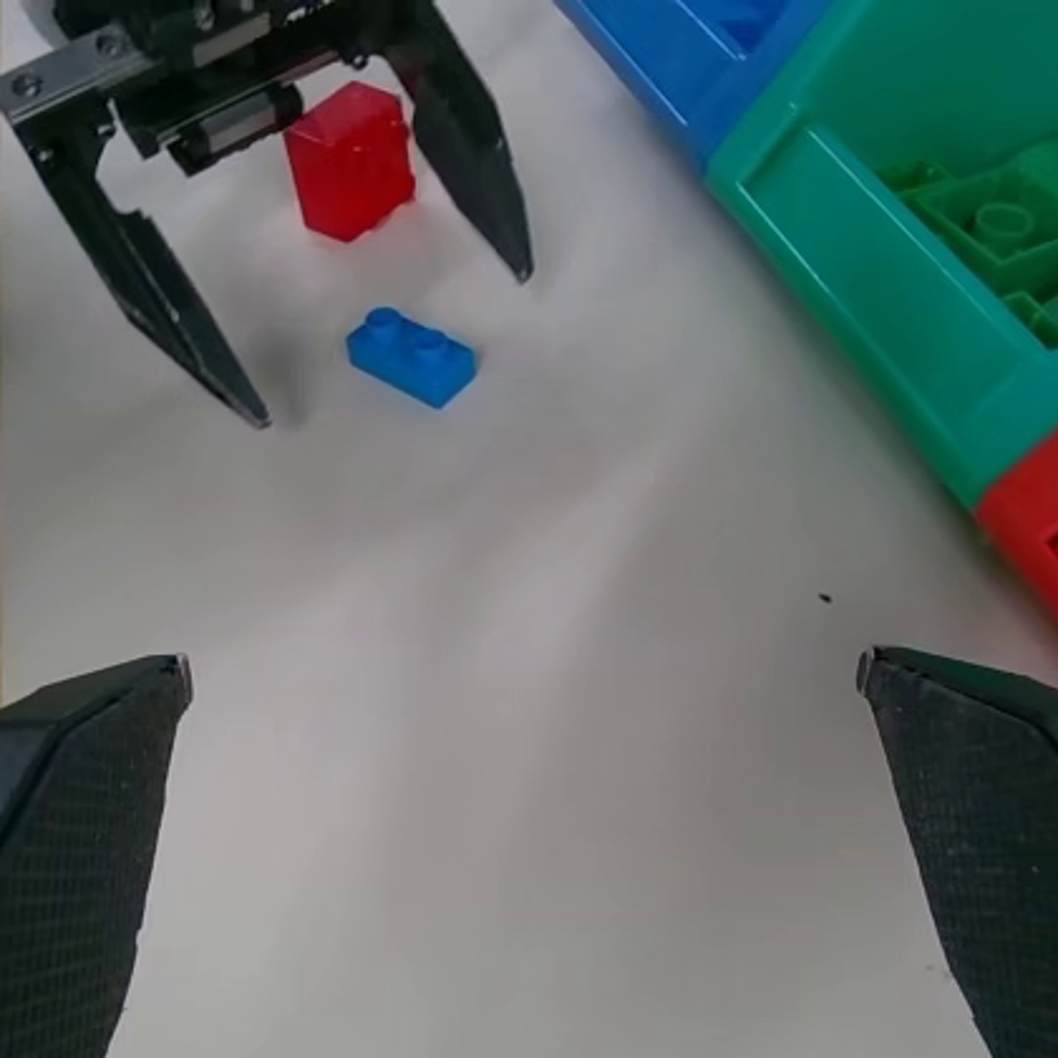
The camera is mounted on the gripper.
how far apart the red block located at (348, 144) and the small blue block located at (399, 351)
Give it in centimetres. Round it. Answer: 7 cm
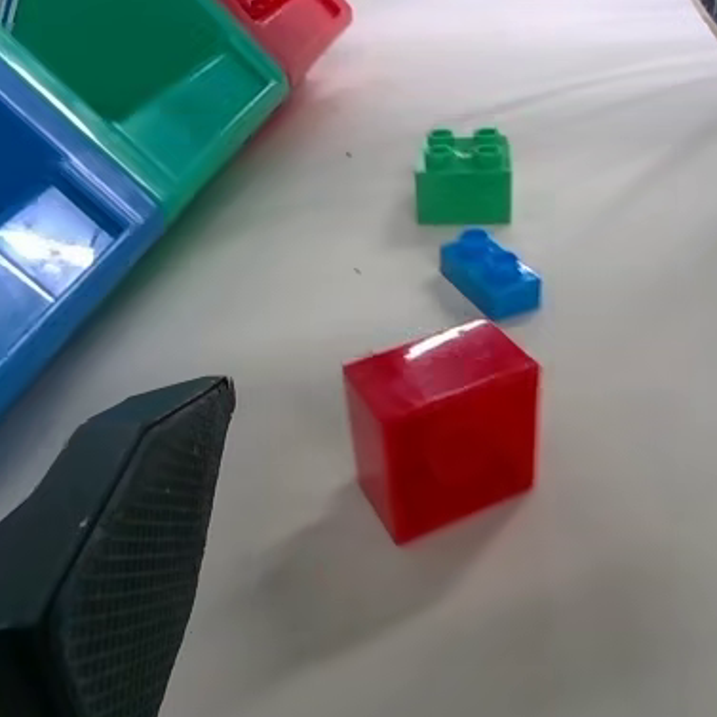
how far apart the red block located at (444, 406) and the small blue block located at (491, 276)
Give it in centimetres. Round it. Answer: 9 cm
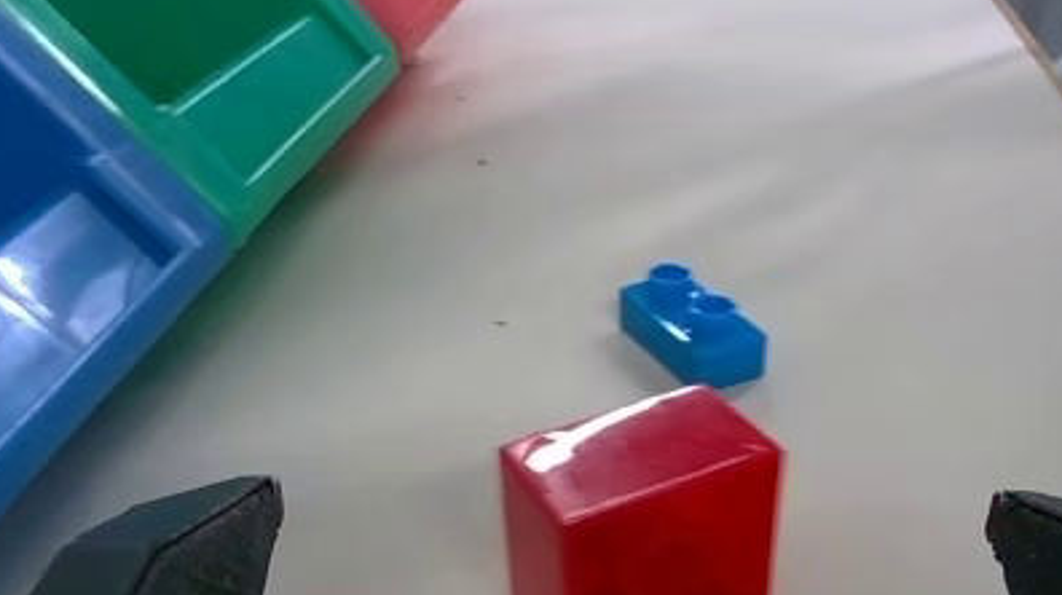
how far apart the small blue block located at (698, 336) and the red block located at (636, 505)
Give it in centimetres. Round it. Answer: 9 cm
